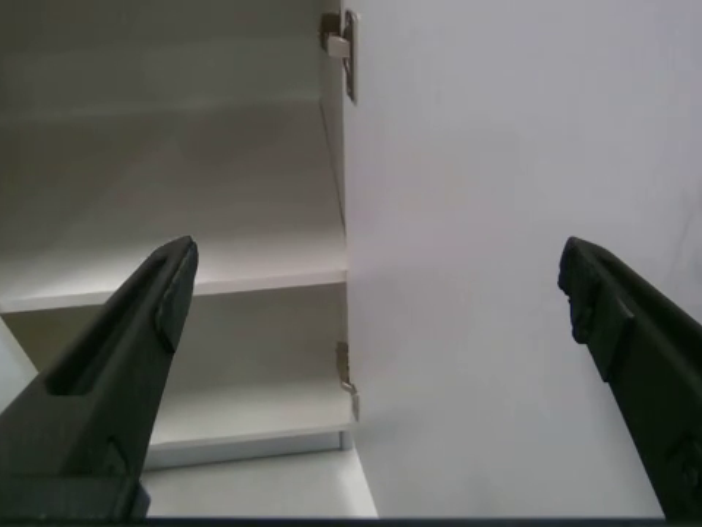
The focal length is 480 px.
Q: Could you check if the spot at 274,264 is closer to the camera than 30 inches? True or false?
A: true
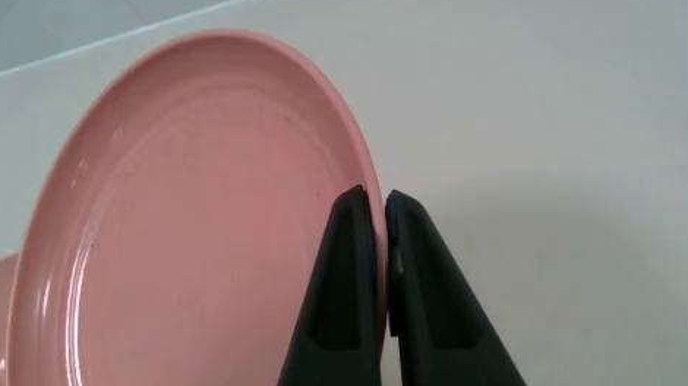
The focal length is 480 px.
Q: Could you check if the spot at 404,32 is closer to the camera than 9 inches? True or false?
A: false
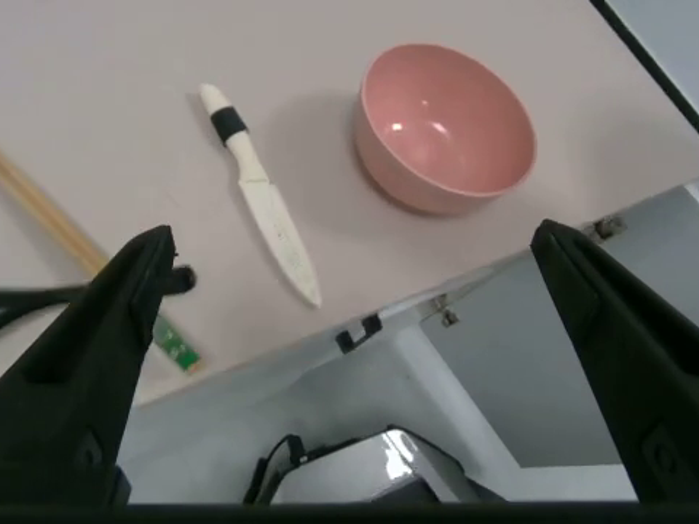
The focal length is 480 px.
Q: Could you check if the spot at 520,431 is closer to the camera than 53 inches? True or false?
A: true
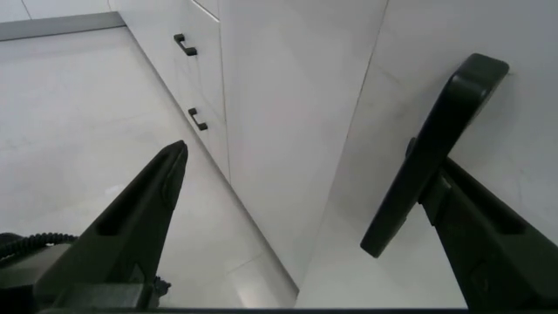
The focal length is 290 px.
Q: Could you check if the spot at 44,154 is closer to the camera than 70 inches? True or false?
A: true
